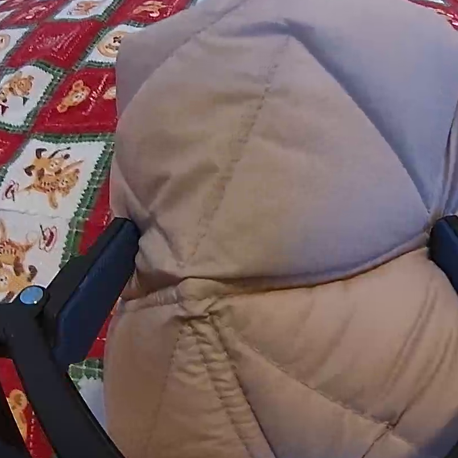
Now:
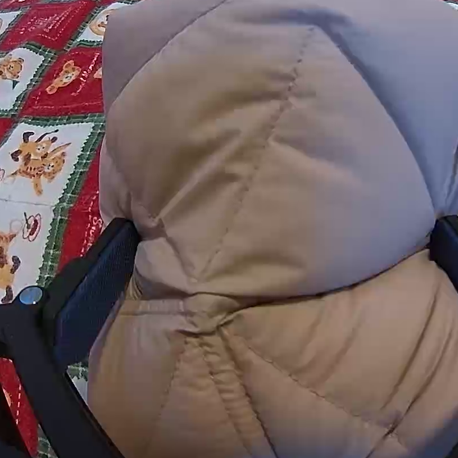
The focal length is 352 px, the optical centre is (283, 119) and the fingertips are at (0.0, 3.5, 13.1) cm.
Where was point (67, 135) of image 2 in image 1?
[80, 152]
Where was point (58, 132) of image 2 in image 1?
[70, 150]
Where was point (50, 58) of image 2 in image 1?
[59, 77]
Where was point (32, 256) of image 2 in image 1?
[49, 265]
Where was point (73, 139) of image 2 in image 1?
[85, 156]
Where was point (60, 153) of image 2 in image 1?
[74, 170]
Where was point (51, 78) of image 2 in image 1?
[61, 96]
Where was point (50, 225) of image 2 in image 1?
[66, 237]
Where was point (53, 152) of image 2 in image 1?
[67, 169]
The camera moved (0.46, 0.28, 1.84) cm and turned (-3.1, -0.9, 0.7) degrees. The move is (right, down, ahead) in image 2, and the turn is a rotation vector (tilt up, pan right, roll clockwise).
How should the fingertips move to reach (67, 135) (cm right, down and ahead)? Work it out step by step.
Match in image 1: (80, 152)
Lens distortion: too large to triangulate
Estimated depth ≈ 20.6 cm
Right of the camera ≈ -14.5 cm
Down from the camera ≈ 1.0 cm
Offset = (right, down, depth) − fingertips = (-14.5, 1.0, 20.6) − (0.0, 3.5, 13.1) = (-14.5, -2.5, 7.5) cm
Is that point where the fingertips would close? no
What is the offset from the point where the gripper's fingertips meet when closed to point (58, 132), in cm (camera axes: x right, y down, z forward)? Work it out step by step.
Match in image 1: (70, 150)
Lens distortion: too large to triangulate
Estimated depth ≈ 20.7 cm
Right of the camera ≈ -15.5 cm
Down from the camera ≈ 0.9 cm
Offset = (right, down, depth) − fingertips = (-15.5, 0.9, 20.7) − (0.0, 3.5, 13.1) = (-15.5, -2.6, 7.6) cm
Is that point where the fingertips would close? no
